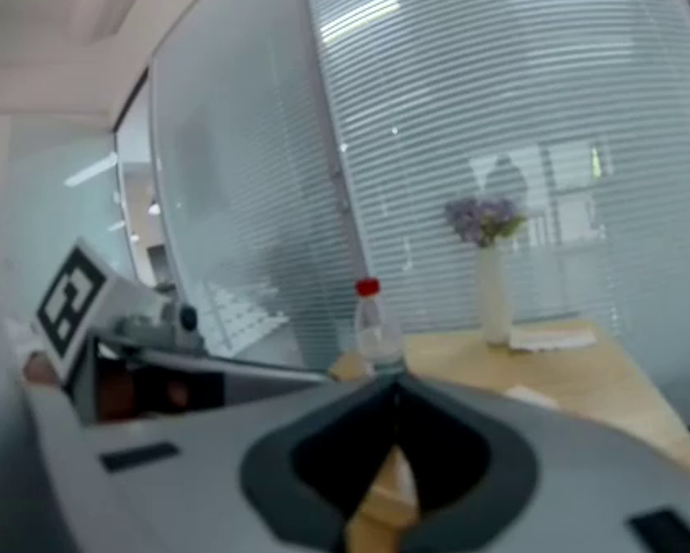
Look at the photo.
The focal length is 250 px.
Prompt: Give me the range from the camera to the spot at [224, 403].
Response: 10.5 cm

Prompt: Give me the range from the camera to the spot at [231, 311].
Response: 103.3 cm

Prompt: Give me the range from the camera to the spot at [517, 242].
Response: 45.3 cm

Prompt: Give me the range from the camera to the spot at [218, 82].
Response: 75.5 cm

